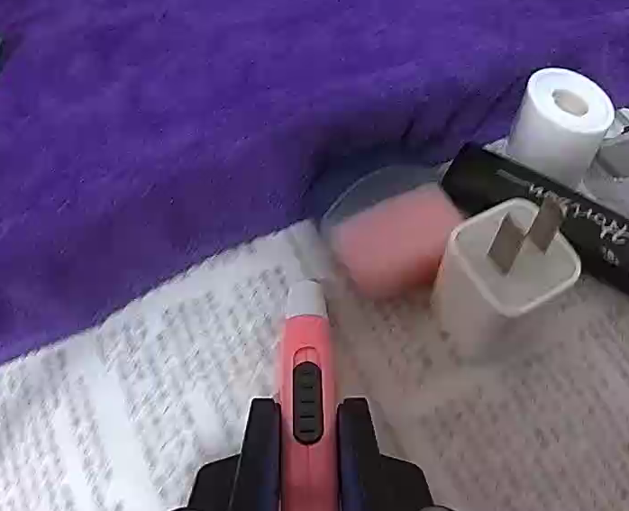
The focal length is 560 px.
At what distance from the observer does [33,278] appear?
12.0 cm

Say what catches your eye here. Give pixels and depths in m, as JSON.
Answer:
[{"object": "pink utility knife", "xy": [308, 434], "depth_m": 0.107}]

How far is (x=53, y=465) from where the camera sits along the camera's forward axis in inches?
4.71

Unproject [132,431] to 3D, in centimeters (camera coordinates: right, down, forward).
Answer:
(-4.5, 4.3, 12.5)

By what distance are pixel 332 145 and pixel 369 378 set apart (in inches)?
2.30

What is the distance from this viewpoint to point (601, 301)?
0.144 metres

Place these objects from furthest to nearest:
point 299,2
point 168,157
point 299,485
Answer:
point 299,2 > point 168,157 > point 299,485

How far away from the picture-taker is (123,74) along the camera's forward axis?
0.627 ft

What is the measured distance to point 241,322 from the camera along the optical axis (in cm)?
14.3

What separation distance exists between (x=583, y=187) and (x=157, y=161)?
134 mm

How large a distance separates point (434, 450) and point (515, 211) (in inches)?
2.37

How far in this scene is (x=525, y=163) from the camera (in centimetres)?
16.5

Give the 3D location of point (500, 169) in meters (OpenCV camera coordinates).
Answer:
(0.055, -0.026, 0.157)

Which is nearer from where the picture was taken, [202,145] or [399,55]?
[202,145]

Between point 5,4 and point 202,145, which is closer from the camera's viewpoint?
point 202,145

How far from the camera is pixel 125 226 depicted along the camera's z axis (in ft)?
0.408

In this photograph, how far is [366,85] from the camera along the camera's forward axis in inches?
5.33

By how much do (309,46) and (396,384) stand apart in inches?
5.13
